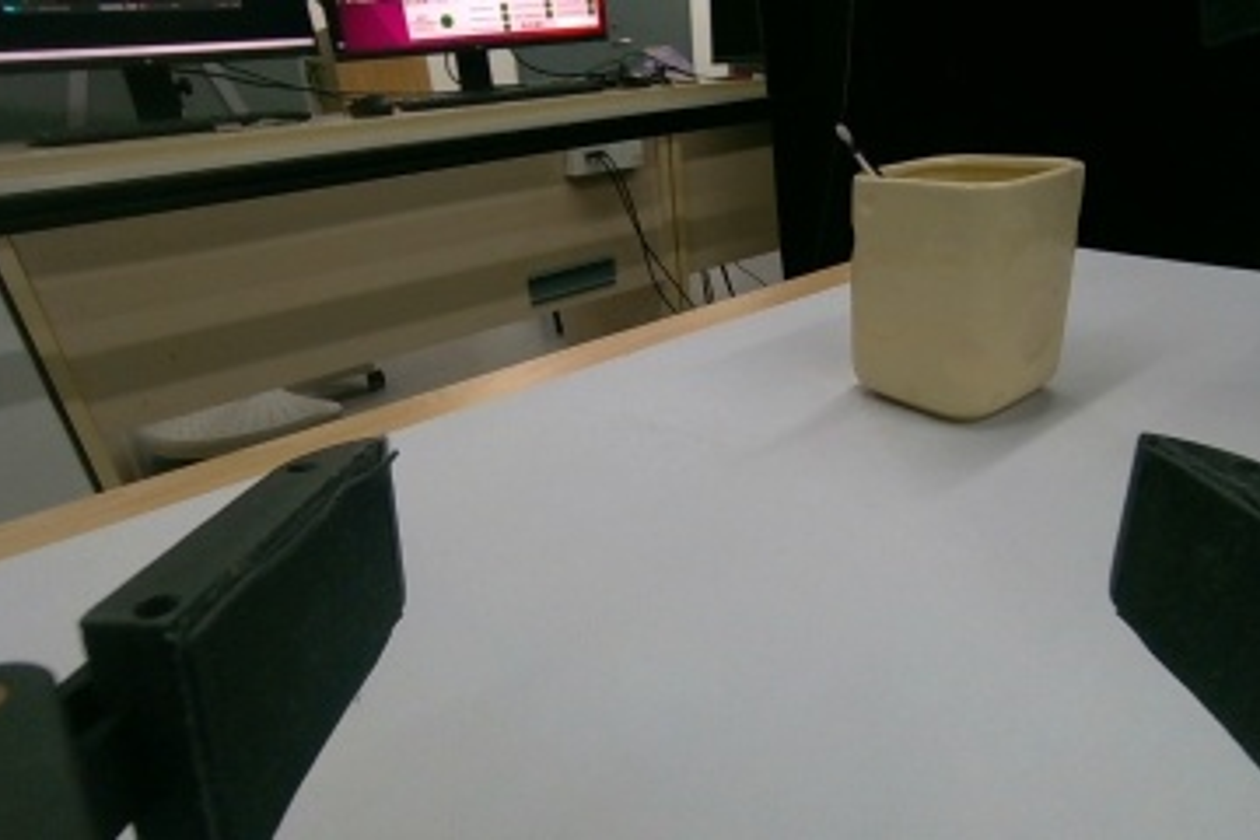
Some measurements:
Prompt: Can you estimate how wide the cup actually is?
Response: 9.8 cm.

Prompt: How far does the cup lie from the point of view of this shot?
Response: 31.2 cm.

